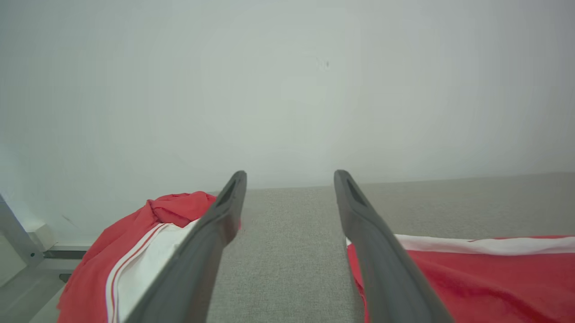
Estimate the real-world distance between point (245, 12) and point (365, 269). [inches] Use a full sentence. The direct distance between point (245, 12) and point (365, 269) works out to 22.6 inches.
Estimate the camera's range to point (361, 222). [inches] Use a full sentence. Point (361, 222) has a depth from the camera of 3.3 inches.
How far off is point (240, 261) from point (361, 222) (inches)? Use a full sentence. The straight-line distance between point (361, 222) and point (240, 261) is 9.5 inches.
